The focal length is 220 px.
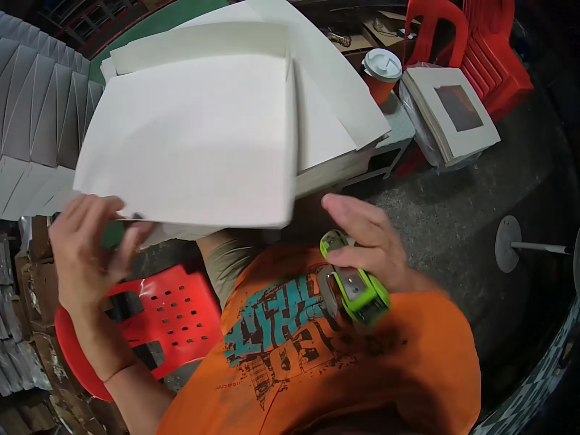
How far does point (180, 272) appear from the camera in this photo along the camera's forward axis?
715 millimetres

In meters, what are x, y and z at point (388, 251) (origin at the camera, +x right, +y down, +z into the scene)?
(0.087, 0.030, 0.181)

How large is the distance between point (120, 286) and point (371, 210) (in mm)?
901

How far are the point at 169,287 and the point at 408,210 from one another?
1180mm

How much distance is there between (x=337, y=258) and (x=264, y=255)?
35.6 cm

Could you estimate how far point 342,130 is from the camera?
0.786 feet

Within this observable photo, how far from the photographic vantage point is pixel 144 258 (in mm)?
1135

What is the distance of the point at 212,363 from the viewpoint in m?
0.24

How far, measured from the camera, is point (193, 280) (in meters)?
0.70

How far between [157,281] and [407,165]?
1307 mm

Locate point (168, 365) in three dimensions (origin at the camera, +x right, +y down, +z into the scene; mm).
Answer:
(-459, 597, 640)

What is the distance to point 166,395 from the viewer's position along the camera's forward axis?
229 millimetres

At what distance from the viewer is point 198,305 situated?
2.328ft

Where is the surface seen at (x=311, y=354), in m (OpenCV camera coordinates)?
(0.029, 0.157, 0.221)

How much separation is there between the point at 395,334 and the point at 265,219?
20.5cm

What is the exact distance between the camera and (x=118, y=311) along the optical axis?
0.95 metres

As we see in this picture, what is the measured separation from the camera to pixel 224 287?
56.8 cm
